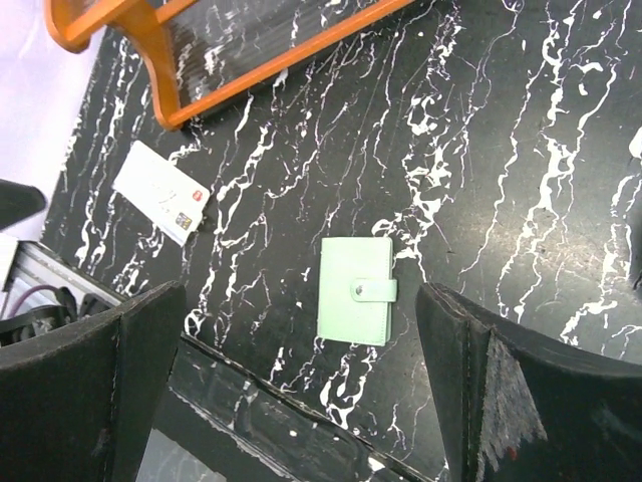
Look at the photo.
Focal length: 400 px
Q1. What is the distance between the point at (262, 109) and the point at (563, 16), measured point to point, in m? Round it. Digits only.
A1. 0.32

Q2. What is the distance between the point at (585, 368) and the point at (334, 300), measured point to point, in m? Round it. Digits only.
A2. 0.34

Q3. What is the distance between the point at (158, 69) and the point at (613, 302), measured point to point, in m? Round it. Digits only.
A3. 0.58

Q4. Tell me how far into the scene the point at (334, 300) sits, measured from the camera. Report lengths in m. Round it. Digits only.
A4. 0.40

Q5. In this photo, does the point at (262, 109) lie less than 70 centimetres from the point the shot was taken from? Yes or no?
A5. yes

